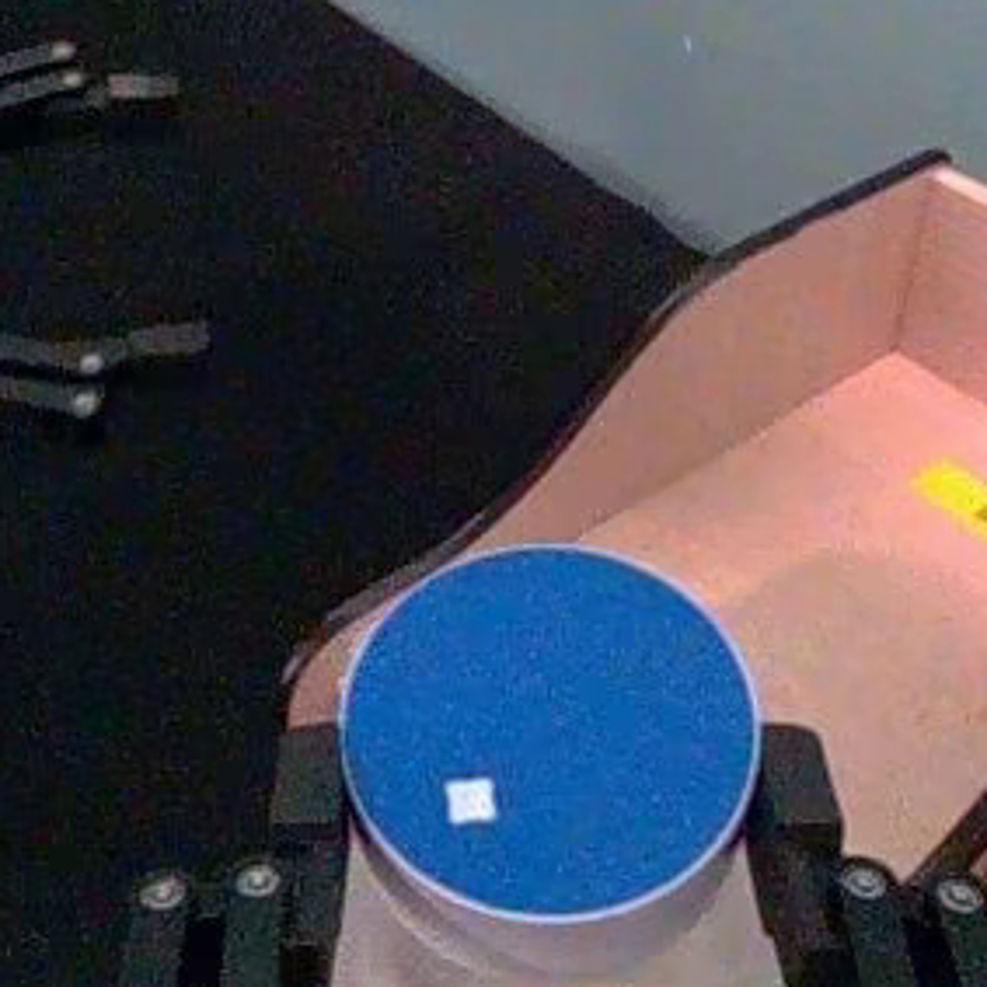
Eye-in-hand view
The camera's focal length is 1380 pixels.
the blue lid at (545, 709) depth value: 5.8in.
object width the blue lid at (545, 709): 1.7in.
